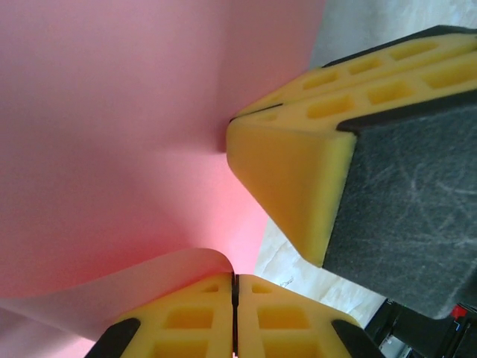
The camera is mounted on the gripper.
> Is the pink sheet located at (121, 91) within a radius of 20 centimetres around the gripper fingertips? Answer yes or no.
Yes.
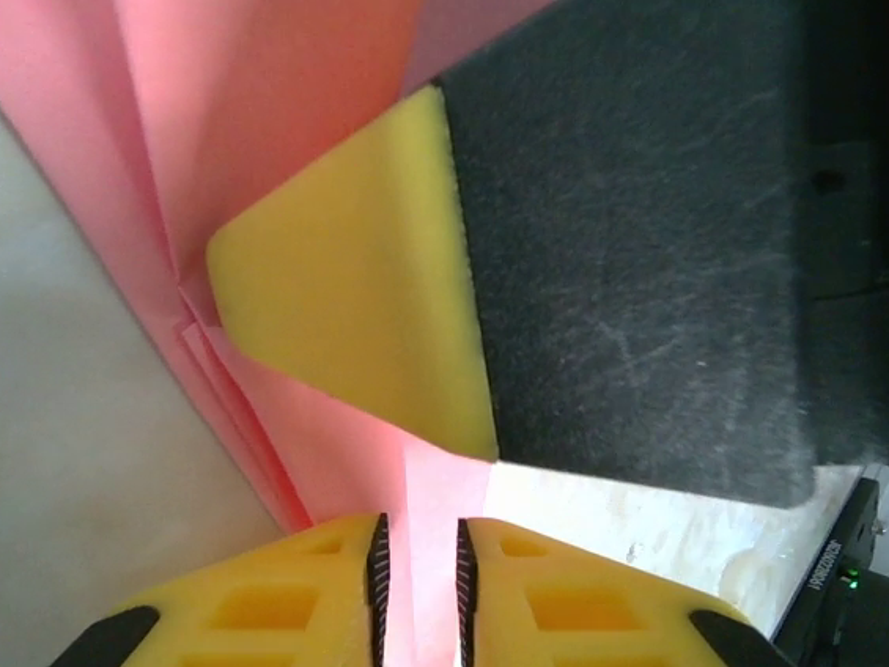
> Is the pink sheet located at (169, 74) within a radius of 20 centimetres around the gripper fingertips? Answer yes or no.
Yes.
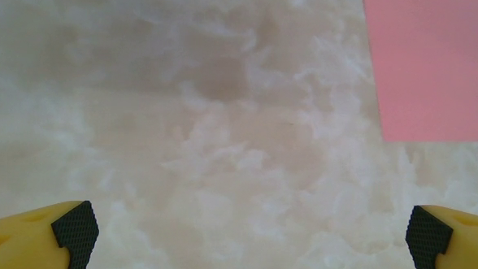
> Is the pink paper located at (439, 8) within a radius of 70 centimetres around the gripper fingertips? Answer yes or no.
Yes.
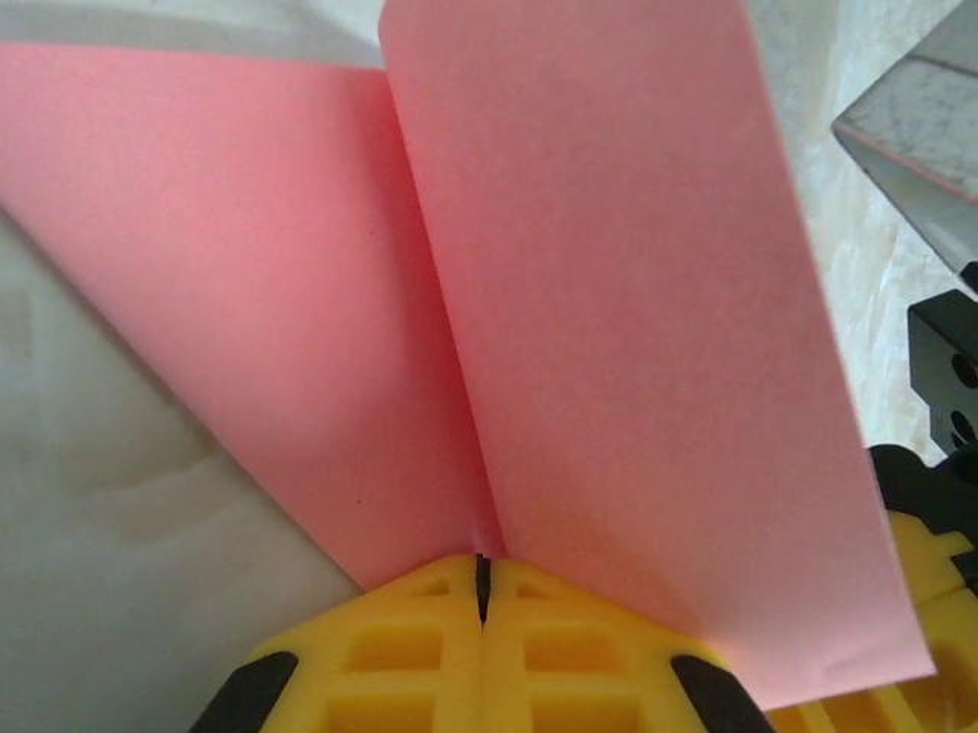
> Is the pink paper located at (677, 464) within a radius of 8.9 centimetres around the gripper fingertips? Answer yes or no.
Yes.
